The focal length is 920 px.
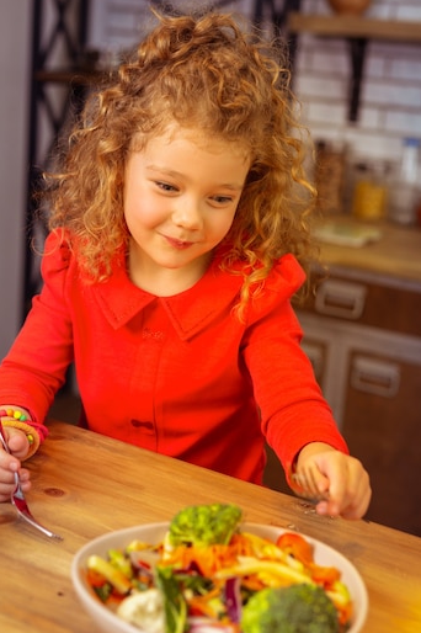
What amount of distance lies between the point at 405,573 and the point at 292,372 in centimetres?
41

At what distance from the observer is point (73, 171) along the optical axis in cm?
159

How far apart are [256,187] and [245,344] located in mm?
254

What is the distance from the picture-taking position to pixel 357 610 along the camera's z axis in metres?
0.85

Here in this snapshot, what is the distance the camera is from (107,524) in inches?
41.3

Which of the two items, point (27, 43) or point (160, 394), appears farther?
point (27, 43)

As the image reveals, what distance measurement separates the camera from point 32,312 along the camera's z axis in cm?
153

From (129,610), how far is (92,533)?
24cm

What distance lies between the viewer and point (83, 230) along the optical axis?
1.51m

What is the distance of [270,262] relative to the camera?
1481 mm

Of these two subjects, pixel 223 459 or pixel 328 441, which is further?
pixel 223 459

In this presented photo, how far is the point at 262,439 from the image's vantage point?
5.33ft

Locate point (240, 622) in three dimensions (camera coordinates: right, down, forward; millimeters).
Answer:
(26, 262, 790)

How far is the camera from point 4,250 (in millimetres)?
3993

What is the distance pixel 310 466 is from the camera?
3.66 feet

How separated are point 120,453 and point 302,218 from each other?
55 centimetres

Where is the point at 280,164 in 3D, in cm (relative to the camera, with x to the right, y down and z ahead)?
(11, -24, 145)

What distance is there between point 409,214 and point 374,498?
3.45ft

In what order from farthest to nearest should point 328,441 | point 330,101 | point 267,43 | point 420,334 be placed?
point 330,101 → point 420,334 → point 267,43 → point 328,441

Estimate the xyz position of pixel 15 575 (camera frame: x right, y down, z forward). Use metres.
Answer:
(-0.20, 0.26, 0.93)

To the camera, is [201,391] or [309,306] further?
[309,306]

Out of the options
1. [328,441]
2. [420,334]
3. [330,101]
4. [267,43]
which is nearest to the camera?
[328,441]

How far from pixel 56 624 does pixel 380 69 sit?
2.74 m
